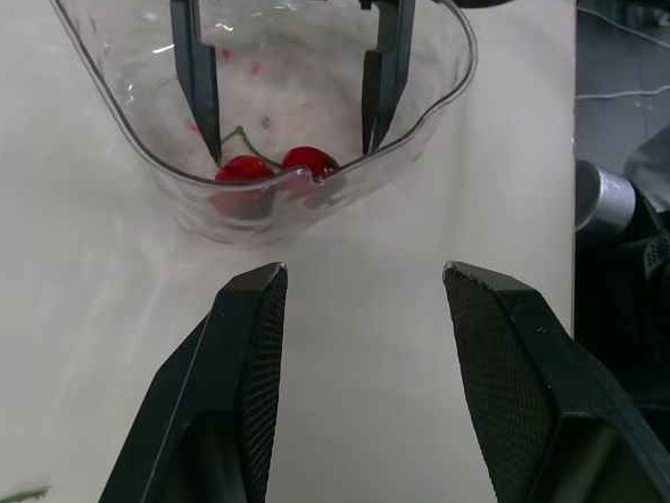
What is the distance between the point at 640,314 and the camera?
30.7 centimetres

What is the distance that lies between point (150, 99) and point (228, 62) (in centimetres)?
5.1

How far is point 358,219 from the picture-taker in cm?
23.5

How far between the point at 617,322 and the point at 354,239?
0.737 feet

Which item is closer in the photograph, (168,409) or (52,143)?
(168,409)

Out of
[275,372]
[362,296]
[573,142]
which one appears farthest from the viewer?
[573,142]

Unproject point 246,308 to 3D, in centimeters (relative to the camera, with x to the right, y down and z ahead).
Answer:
(-1.4, 0.9, 7.2)

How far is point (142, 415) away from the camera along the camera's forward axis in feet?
0.20

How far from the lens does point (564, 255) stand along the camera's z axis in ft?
0.83

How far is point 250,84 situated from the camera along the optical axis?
256 millimetres

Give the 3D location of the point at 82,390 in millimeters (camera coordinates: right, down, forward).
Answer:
(-104, 58, 183)

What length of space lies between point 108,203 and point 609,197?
1.226ft

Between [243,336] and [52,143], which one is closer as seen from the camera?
[243,336]

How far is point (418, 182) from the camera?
251mm

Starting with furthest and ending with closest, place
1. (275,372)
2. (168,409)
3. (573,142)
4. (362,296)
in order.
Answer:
1. (573,142)
2. (362,296)
3. (275,372)
4. (168,409)

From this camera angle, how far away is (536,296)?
75mm

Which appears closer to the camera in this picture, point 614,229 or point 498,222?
point 498,222

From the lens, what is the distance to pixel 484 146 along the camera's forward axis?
27.0cm

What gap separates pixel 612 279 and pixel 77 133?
1.211 feet

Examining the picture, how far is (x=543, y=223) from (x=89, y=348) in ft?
0.79

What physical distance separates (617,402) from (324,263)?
0.17 m

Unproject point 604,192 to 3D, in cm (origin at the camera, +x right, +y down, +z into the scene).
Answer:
(22.4, -4.9, 37.3)

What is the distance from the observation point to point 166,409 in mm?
60
